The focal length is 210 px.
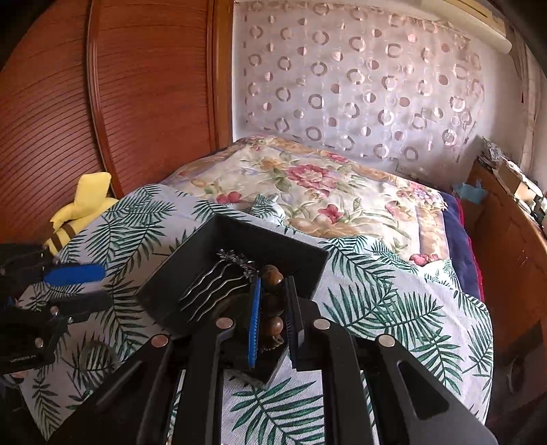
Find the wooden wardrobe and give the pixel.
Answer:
[103, 102]

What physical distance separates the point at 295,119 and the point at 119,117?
1.597m

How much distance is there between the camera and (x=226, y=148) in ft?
4.047

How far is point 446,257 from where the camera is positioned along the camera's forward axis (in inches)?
24.08

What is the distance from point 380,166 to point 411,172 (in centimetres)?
31.2

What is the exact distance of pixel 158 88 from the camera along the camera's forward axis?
70.3 centimetres

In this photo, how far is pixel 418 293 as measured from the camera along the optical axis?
20.9 cm

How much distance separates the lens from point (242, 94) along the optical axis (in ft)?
6.007

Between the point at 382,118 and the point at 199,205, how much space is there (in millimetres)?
1796

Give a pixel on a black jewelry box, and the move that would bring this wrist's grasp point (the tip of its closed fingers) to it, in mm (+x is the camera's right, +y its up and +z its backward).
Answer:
(236, 240), offset (-41, 27, -99)

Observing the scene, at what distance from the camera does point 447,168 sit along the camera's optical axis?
1359 millimetres

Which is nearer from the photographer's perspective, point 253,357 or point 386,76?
point 253,357

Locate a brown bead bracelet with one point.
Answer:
(272, 301)

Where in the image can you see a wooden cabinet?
(512, 240)

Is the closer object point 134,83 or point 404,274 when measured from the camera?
point 404,274

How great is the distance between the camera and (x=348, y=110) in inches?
60.76

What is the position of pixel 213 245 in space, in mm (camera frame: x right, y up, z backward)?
(-66, -16, -232)

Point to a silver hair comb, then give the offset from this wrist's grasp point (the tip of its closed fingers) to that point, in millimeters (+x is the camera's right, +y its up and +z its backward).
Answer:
(211,284), offset (-65, -19, -80)

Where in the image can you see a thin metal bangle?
[92,352]

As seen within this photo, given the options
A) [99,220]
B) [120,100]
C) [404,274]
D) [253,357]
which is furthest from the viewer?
[120,100]

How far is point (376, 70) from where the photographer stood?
1193mm

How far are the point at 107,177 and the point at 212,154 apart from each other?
0.734 meters

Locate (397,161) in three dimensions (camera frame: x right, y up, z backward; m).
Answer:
(1.137, 0.635, -1.608)
